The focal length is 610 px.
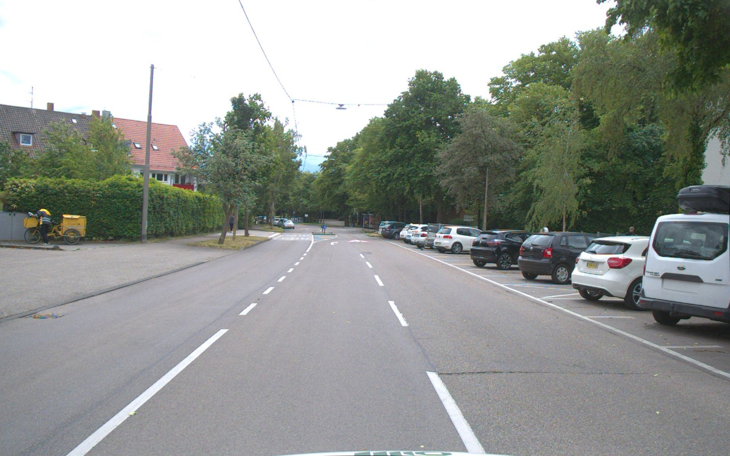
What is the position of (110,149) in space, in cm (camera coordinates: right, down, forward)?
(-1647, -452, 3888)

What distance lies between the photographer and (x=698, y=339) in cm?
879

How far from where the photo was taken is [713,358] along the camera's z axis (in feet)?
24.5

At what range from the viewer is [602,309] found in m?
11.8

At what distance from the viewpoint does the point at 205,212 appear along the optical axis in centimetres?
4665

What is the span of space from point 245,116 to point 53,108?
135 feet

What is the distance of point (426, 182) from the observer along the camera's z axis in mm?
62937

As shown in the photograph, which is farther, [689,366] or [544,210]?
[544,210]

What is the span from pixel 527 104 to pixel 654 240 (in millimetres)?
44333

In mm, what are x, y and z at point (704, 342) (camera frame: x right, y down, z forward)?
(4709, 1596, 8658)

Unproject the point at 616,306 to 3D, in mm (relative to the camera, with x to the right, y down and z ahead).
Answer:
(5051, 1608, 12615)

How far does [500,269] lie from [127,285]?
513 inches

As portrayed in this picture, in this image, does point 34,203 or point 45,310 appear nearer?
point 45,310

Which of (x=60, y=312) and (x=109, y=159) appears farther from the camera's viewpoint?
(x=109, y=159)

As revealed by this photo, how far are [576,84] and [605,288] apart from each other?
12.0 m

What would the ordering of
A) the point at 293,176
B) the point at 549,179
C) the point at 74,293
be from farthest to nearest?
the point at 293,176 → the point at 549,179 → the point at 74,293

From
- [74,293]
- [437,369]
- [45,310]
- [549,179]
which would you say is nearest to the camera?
[437,369]

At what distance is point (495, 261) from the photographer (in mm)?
22614

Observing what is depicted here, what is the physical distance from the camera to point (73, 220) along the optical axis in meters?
27.1

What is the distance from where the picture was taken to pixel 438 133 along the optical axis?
5405cm

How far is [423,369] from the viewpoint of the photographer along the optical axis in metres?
6.62

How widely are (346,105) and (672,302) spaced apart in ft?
77.0

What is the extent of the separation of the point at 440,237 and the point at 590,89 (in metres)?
14.3
